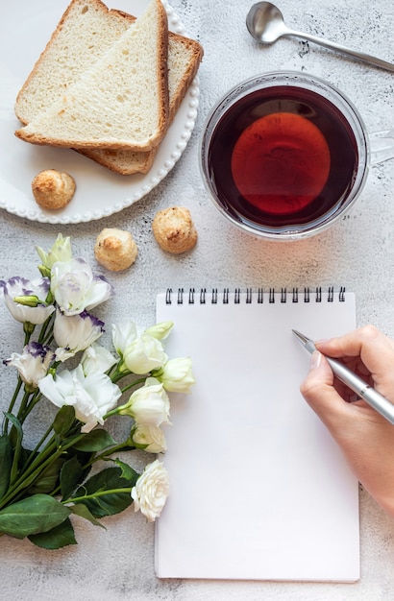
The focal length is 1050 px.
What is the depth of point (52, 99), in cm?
76.0
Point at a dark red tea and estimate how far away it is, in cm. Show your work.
Location: (282, 156)
Opposite edges: (210, 172), (355, 141)
Size in the image = sqrt((355 - 210)^2 + (172 - 141)^2) = 148 px
True size ≈ 10.2 cm
Distance from the camera = focal length * true size / size in the image = 1050 * 10.2 / 148 = 72.4 cm
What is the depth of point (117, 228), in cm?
77.1
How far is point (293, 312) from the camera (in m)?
0.761
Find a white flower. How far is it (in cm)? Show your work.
Location: (82, 395)
Opposite edges: (39, 380), (114, 405)
Size in the image = sqrt((114 - 39)^2 + (405 - 380)^2) = 79 px
True size ≈ 5.3 cm
Distance from the camera = focal length * true size / size in the image = 1050 * 5.3 / 79 = 70.4 cm
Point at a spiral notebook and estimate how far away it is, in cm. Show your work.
Location: (253, 444)
Opposite edges: (244, 291), (261, 579)
Size in the image = sqrt((261 - 244)^2 + (579 - 291)^2) = 289 px
True size ≈ 21.0 cm
Distance from the camera = focal length * true size / size in the image = 1050 * 21.0 / 289 = 76.3 cm
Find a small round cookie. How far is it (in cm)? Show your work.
Location: (174, 229)
Opposite edges: (164, 208), (184, 252)
Size in the image = sqrt((184 - 164)^2 + (252 - 208)^2) = 48 px
True size ≈ 3.4 cm
Distance from the camera = focal length * true size / size in the image = 1050 * 3.4 / 48 = 74.4 cm
